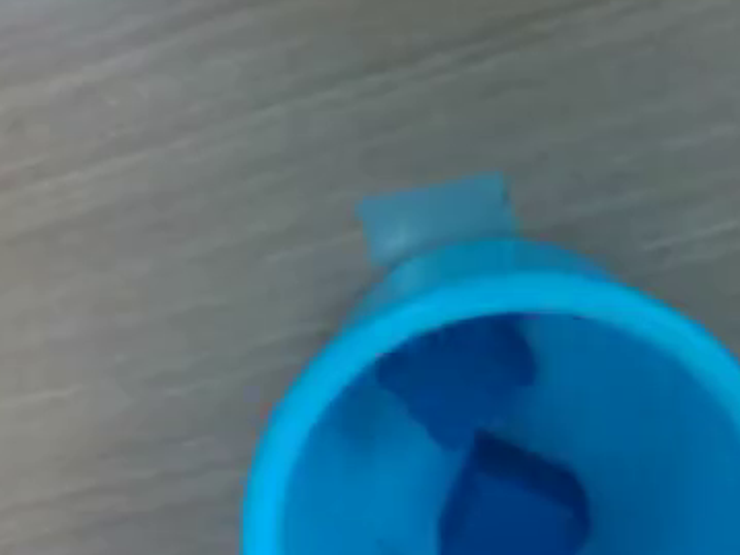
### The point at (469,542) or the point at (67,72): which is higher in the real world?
the point at (469,542)

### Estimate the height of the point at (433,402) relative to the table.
2.1 centimetres

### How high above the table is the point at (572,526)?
3.3 centimetres

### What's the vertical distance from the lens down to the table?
27.9 centimetres

